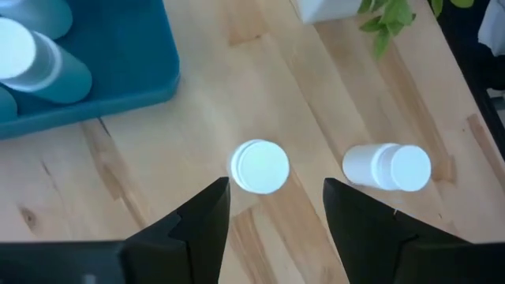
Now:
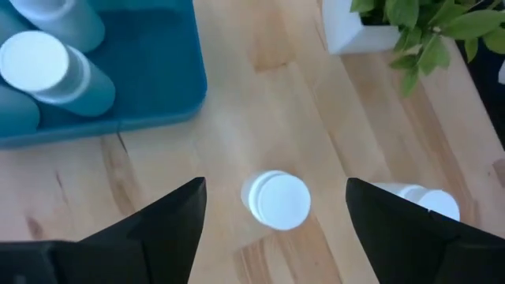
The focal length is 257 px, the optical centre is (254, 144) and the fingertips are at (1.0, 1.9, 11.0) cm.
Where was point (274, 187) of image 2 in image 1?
[253, 154]
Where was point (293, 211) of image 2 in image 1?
[274, 174]
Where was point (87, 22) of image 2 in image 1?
[53, 8]
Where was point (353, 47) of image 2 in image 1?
[325, 14]
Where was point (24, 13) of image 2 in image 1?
out of view
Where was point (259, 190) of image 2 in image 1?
[239, 159]
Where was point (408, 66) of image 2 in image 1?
[378, 28]
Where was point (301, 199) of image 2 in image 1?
[280, 162]
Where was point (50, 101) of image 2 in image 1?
[22, 89]
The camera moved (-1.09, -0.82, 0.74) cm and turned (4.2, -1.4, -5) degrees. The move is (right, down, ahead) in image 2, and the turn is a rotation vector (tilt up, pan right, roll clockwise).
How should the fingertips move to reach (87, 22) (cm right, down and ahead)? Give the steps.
Same point in image 1: (53, 8)
Lens distortion: small
Corrected for the turn = (53, 8) rotated by (-4.2, 1.4, 5) degrees = (81, 18)
Parallax in x = 81 − 87 = -6 px, too small to triangulate
Depth ≈ 19.5 cm
Right of the camera ≈ -12.9 cm
Down from the camera ≈ -9.4 cm
From the fingertips = (right, down, depth) − fingertips = (-12.9, -9.4, 19.5) − (1.0, 1.9, 11.0) = (-13.9, -11.3, 8.5) cm
Between the fingers? no
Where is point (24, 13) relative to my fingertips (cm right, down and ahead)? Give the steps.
Same point in image 1: out of view, so can't triangulate
Depth ≈ 16.8 cm
Right of the camera ≈ -15.2 cm
Down from the camera ≈ -8.7 cm
From the fingertips = (right, down, depth) − fingertips = (-15.2, -8.7, 16.8) − (1.0, 1.9, 11.0) = (-16.2, -10.6, 5.8) cm
Between the fingers? no
